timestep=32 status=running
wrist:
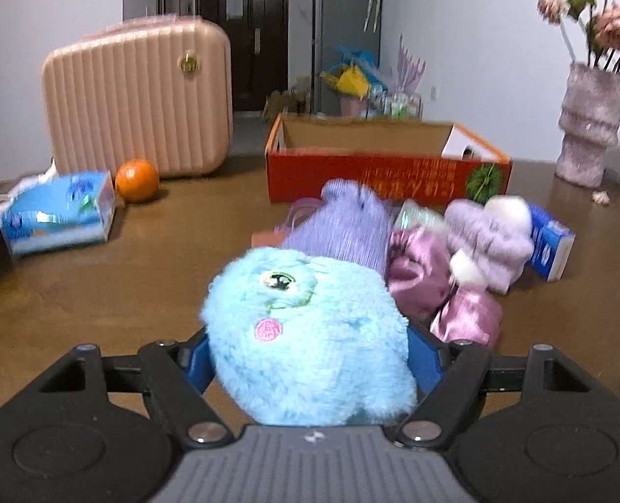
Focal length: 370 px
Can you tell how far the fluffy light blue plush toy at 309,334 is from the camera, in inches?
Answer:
It's 4.4 inches away.
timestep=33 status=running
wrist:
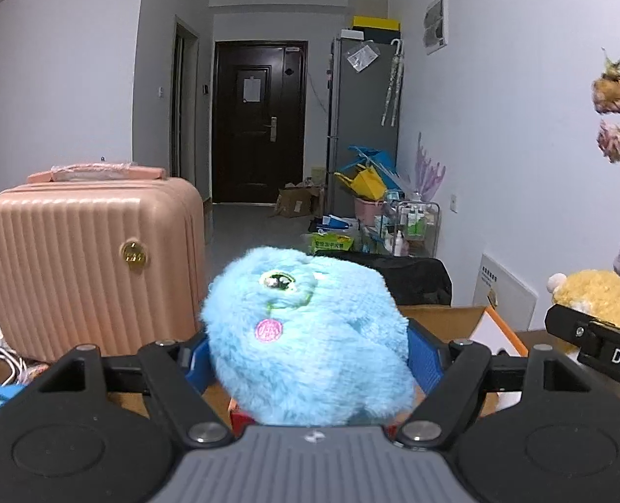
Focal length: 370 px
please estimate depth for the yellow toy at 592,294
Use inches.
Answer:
Depth: 6.6 inches.
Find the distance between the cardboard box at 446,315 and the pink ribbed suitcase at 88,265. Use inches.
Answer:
18.4 inches
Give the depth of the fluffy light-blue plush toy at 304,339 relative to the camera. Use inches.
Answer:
4.4 inches.
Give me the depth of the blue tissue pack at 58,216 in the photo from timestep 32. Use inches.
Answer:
It's 13.4 inches away.
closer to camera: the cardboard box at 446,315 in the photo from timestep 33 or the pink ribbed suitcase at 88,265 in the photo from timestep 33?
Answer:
Should be the pink ribbed suitcase.
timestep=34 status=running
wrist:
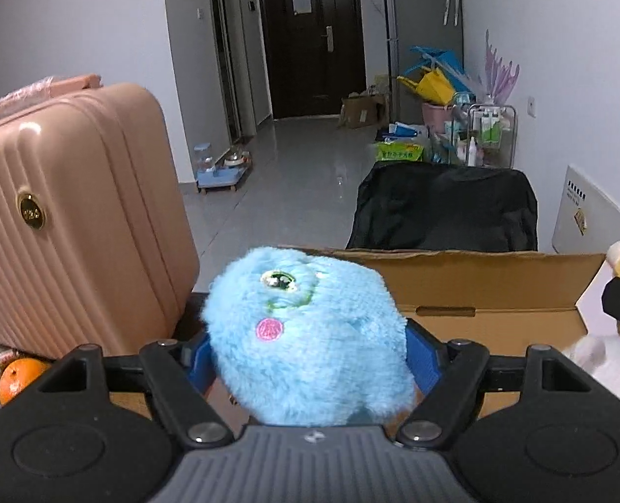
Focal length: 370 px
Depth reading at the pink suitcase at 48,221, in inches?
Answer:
Around 7.6 inches.
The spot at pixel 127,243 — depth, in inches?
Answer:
9.5 inches or so.
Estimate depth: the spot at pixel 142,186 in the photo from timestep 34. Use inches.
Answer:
10.1 inches from the camera.
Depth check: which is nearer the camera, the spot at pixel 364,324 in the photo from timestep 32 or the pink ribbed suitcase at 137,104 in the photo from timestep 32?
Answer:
The spot at pixel 364,324 in the photo from timestep 32 is closer.
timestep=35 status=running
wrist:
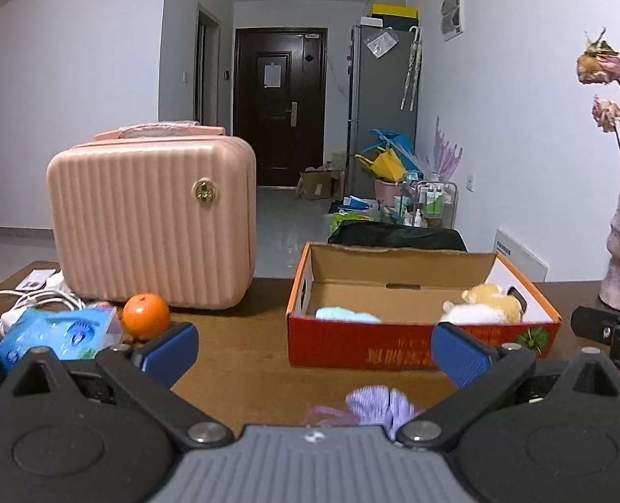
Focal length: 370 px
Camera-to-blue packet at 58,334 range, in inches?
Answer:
I'd say 13.0 inches.
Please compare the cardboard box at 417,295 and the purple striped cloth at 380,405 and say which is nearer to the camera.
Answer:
That would be the purple striped cloth.
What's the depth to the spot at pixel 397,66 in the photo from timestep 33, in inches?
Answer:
Close to 102.1 inches.
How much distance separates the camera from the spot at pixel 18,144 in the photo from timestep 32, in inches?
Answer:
Its depth is about 91.3 inches.
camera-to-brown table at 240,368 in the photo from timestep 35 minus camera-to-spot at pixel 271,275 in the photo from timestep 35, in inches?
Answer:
Just about -79.5 inches.
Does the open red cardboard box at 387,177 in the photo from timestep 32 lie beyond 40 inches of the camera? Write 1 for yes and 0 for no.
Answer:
0
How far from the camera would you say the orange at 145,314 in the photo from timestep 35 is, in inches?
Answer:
Roughly 16.4 inches.
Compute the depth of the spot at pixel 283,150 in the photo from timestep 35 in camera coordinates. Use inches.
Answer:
Close to 183.5 inches.
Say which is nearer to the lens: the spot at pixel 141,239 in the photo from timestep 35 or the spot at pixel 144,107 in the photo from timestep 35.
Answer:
Closer: the spot at pixel 141,239 in the photo from timestep 35
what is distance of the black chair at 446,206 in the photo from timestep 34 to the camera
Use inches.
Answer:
37.0 inches or so.
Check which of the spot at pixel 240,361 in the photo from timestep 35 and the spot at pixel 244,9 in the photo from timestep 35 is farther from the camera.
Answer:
The spot at pixel 244,9 in the photo from timestep 35 is the farther one.
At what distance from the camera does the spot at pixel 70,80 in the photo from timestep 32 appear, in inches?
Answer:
Approximately 16.5 inches.
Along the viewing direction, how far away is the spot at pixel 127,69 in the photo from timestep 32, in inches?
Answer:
I'd estimate 16.9 inches.
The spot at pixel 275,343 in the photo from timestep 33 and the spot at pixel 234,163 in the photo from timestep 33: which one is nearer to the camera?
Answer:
It looks like the spot at pixel 275,343 in the photo from timestep 33 is nearer.
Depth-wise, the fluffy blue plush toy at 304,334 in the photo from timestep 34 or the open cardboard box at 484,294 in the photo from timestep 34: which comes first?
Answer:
The fluffy blue plush toy is closer.
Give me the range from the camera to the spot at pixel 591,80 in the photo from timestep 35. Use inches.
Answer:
It's roughly 12.0 inches from the lens.
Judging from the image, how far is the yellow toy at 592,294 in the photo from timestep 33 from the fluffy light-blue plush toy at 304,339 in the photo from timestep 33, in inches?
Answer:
Around 6.9 inches.
